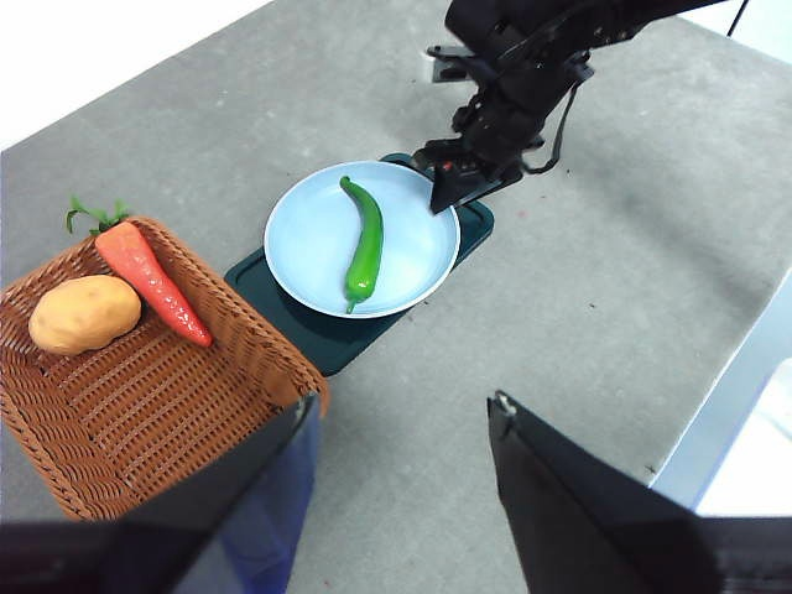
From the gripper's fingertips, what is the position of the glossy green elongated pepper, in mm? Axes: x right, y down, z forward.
[-40, -56, 423]

